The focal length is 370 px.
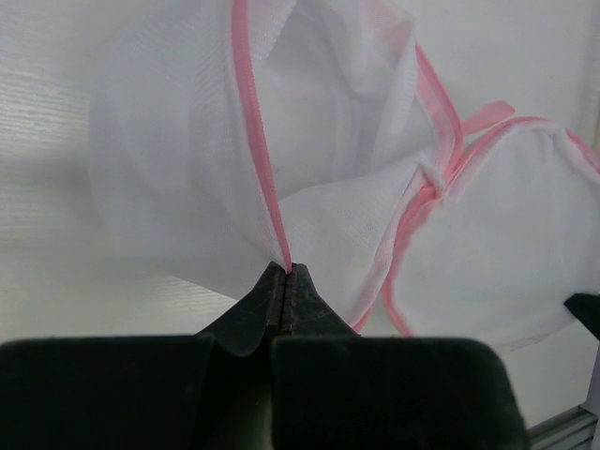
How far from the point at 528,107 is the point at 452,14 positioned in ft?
0.457

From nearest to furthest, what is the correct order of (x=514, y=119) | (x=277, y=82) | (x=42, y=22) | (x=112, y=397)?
1. (x=112, y=397)
2. (x=42, y=22)
3. (x=277, y=82)
4. (x=514, y=119)

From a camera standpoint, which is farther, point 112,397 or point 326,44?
point 326,44

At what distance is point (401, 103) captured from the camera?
0.863 feet

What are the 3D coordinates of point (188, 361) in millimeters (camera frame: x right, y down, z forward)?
(-11, 12, 34)

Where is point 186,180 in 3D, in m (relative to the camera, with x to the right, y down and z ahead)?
(-0.064, -0.027, 0.200)

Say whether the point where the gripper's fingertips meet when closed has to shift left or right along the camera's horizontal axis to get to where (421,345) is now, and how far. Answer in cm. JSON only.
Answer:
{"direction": "right", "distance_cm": 1.7}

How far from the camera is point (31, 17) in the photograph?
0.164m

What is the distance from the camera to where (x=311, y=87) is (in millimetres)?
236

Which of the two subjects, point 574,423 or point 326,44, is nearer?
point 326,44

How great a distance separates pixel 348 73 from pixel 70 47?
0.517 ft

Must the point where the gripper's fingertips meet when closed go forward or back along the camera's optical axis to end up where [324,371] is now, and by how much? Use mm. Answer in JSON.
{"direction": "back", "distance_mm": 117}

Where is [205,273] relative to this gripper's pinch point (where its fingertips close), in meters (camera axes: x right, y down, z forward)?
(-0.053, 0.010, 0.072)

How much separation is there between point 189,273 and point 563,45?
433mm

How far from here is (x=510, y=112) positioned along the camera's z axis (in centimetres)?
34.8

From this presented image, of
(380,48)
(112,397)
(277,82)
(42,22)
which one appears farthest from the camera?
(380,48)

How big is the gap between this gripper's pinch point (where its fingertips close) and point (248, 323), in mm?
64

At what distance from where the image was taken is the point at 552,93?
1.260ft

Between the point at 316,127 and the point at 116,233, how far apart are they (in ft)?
0.453

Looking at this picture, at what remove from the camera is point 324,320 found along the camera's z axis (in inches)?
3.44

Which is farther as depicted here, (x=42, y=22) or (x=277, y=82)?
(x=277, y=82)

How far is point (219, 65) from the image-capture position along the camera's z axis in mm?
197

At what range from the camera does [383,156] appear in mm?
260

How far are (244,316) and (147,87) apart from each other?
150mm

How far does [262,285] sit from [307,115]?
0.155 m

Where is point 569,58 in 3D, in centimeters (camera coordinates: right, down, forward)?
(28.6, -18.4, 38.8)

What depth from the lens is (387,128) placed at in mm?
258
